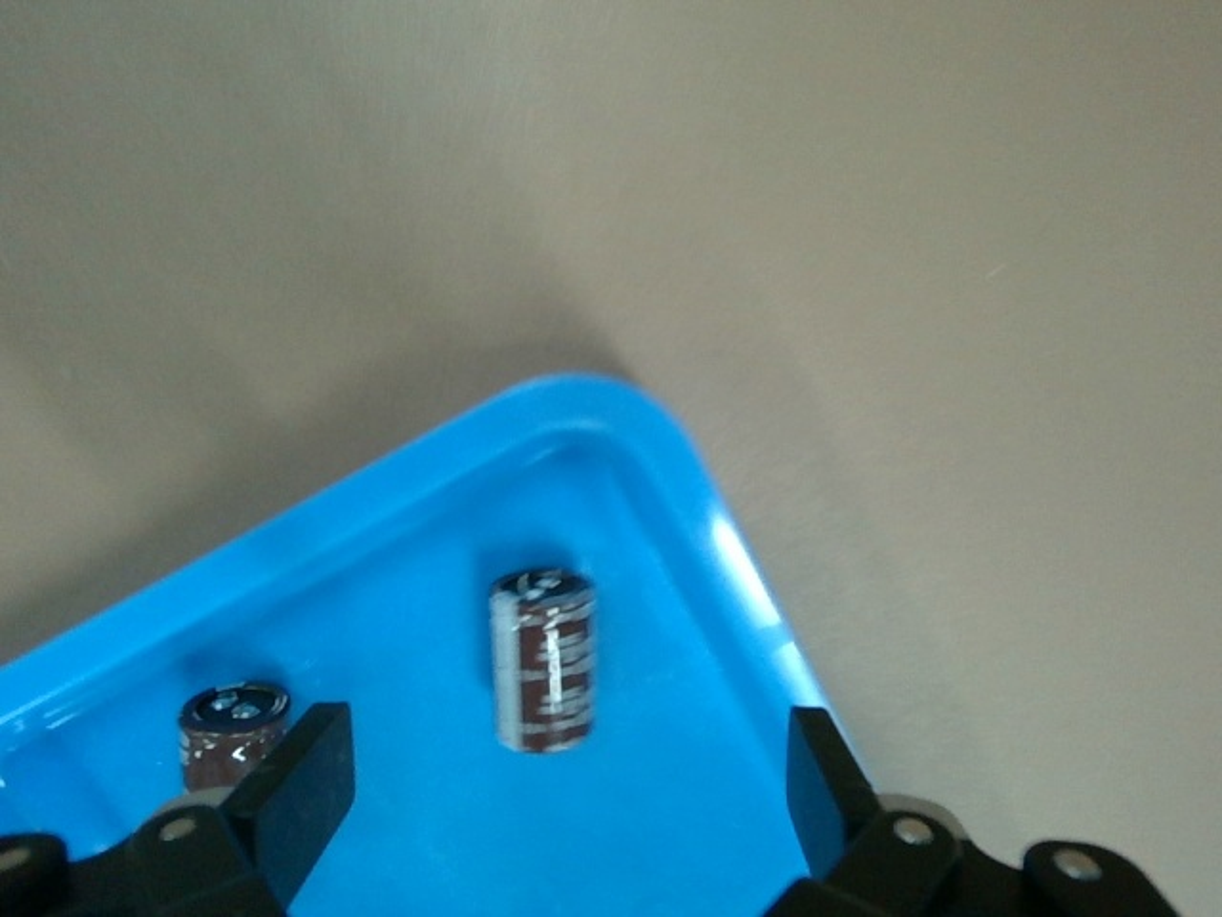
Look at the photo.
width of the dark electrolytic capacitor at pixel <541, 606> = 2.7 cm
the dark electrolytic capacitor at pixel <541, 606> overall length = 5.1 cm
